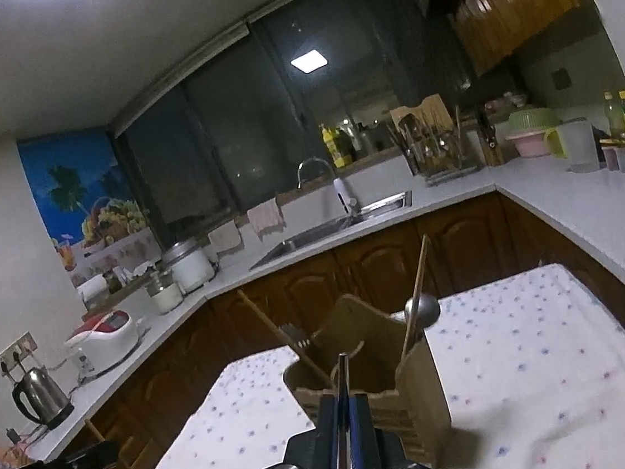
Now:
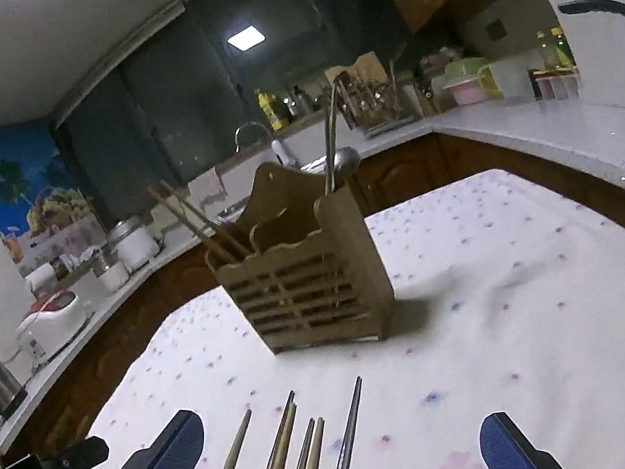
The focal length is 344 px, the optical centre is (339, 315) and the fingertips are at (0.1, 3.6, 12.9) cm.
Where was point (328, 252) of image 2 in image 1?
[400, 407]
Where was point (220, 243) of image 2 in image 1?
[299, 364]
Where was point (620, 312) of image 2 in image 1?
out of view
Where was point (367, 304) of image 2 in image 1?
[427, 446]
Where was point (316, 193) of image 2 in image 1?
[394, 337]
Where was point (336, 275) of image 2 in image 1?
[404, 421]
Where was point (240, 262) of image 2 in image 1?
[317, 390]
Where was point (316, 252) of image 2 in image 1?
[392, 407]
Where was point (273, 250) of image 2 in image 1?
[351, 394]
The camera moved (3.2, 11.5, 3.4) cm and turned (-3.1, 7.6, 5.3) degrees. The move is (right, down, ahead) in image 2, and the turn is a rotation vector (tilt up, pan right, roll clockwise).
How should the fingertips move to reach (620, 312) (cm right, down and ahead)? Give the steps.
Same point in image 1: out of view, so can't triangulate
Estimated depth ≈ 19.1 cm
Right of the camera ≈ 20.8 cm
Down from the camera ≈ -0.2 cm
From the fingertips = (right, down, depth) - fingertips = (20.8, -0.2, 19.1) - (0.1, 3.6, 12.9) = (20.7, -3.8, 6.2) cm
Between the fingers? no
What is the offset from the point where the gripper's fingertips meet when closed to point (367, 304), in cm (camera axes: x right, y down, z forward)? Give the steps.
Same point in image 1: (427, 446)
Lens distortion: too large to triangulate
Estimated depth ≈ 29.8 cm
Right of the camera = (x - centre x) * depth / focal length = (367 - 339) * 29.8 / 344 = 2.4 cm
Down from the camera = (y - centre y) * depth / focal length = (304 - 315) * 29.8 / 344 = -1.0 cm
From the fingertips = (right, down, depth) - fingertips = (2.4, -1.0, 29.8) - (0.1, 3.6, 12.9) = (2.3, -4.6, 16.9) cm
Between the fingers? no
